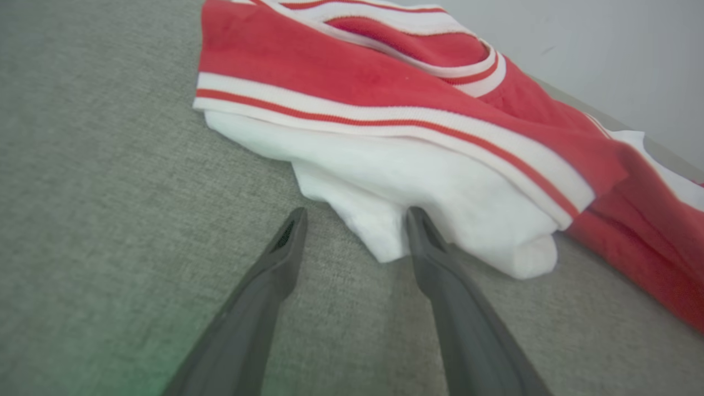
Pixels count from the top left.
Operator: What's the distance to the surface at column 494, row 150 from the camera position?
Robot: about 0.099 m
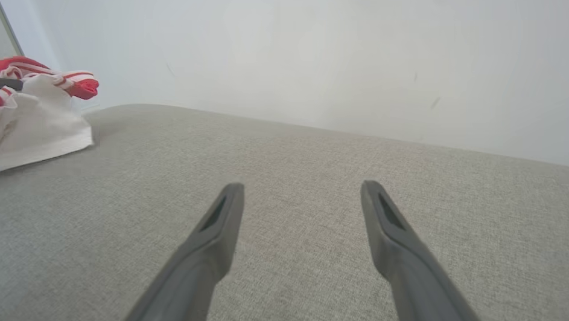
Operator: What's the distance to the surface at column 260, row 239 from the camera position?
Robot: about 0.193 m
